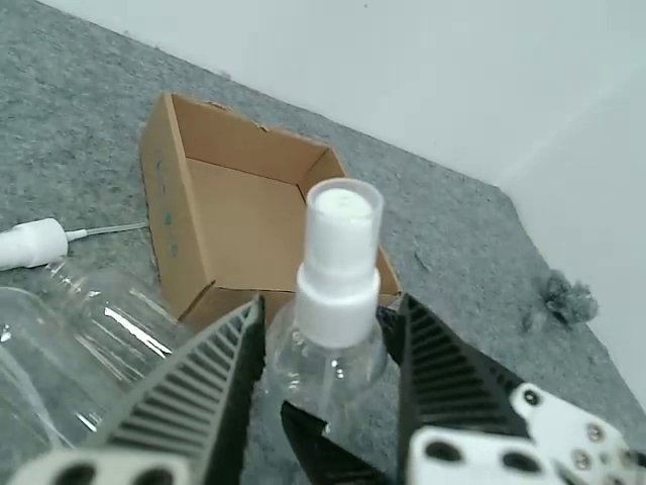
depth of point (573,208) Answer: ~73.5 centimeters
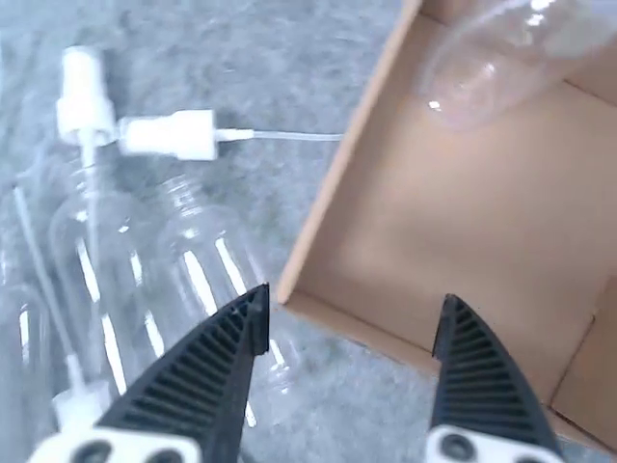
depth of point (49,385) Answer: ~21.2 centimeters
